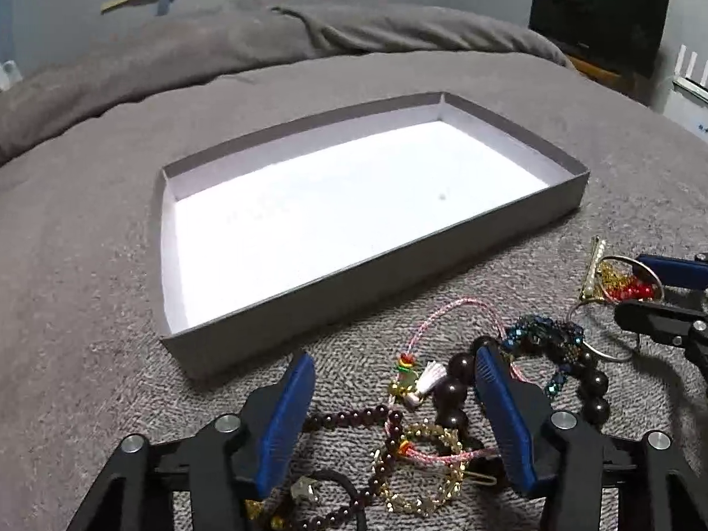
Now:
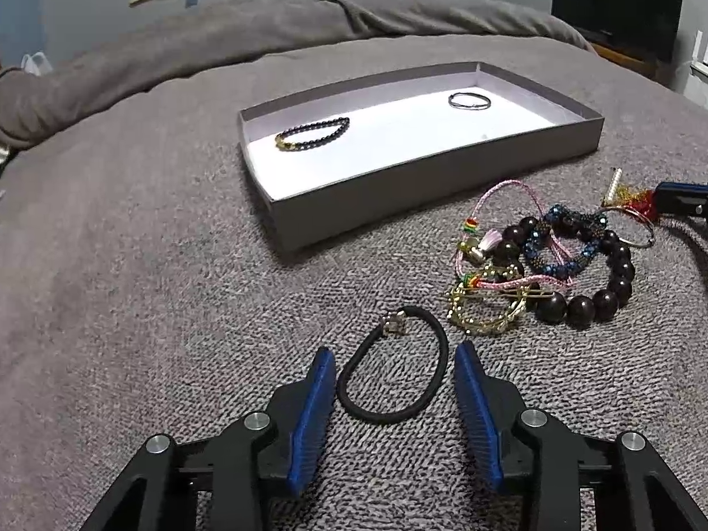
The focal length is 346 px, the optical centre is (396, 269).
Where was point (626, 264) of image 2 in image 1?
[600, 405]
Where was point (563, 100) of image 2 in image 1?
[538, 142]
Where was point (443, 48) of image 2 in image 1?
[407, 72]
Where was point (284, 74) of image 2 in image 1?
[231, 103]
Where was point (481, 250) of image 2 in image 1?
[417, 393]
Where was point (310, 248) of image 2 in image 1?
[224, 372]
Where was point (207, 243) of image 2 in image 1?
[119, 354]
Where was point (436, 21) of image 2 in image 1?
[404, 37]
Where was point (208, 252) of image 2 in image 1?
[120, 366]
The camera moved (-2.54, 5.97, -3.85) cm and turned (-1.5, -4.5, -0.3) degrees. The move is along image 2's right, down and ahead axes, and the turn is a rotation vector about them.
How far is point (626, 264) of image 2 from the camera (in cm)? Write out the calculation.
Same point in image 1: (600, 405)
Lens distortion: too large to triangulate
Estimated depth ≈ 15.8 cm
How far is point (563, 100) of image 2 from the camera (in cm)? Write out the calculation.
Same point in image 1: (538, 142)
Lens distortion: too large to triangulate
Estimated depth ≈ 28.9 cm
